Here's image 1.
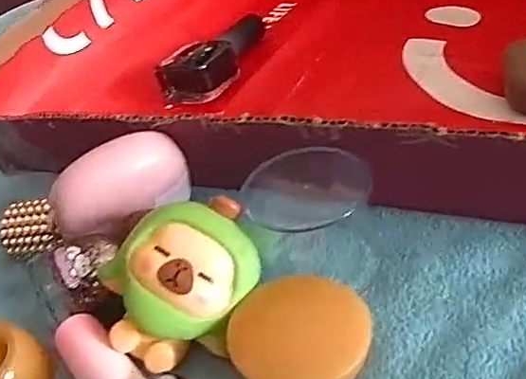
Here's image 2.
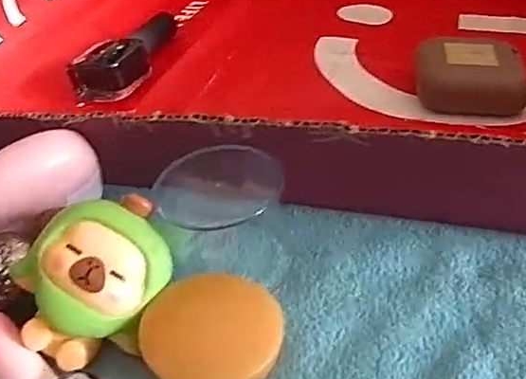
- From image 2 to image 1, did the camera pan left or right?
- left
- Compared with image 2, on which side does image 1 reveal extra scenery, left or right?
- left
